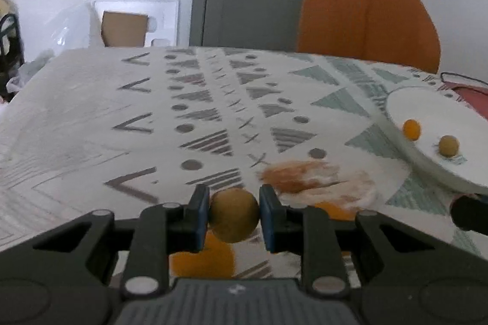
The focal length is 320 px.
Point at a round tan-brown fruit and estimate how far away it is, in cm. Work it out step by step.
Position in the image: (234, 215)
Edge pixels: (234, 187), (234, 243)
Size in the image = 243 - 187 = 56 px
Real size ≈ 2.4 cm
Depth = focal length * real size / size in the image = 320 * 2.4 / 56 = 13.7 cm
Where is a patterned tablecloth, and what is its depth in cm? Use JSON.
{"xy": [76, 139], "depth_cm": 28.5}
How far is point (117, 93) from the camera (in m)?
0.369
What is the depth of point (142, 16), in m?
1.566
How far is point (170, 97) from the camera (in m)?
0.374
